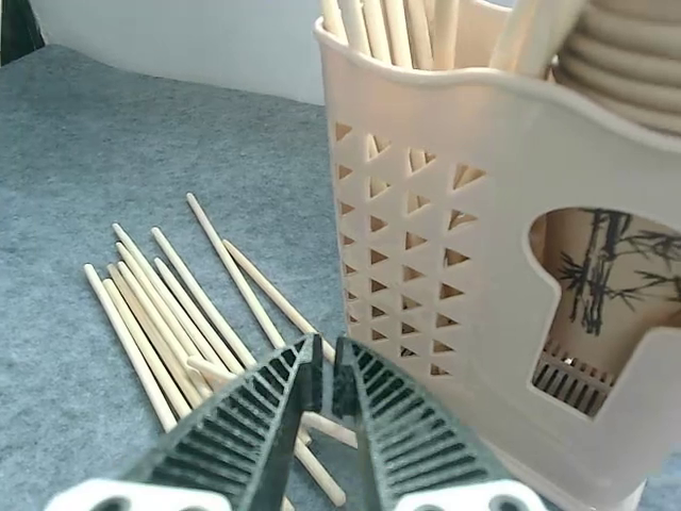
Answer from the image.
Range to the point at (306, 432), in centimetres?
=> About 21.3 cm
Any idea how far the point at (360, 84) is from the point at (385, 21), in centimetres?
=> About 3.2 cm
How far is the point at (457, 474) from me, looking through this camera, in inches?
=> About 3.1 in
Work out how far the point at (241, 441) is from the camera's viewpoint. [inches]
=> About 3.6 in
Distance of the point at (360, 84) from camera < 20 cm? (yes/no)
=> Yes
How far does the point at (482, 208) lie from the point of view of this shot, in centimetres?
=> About 13.7 cm
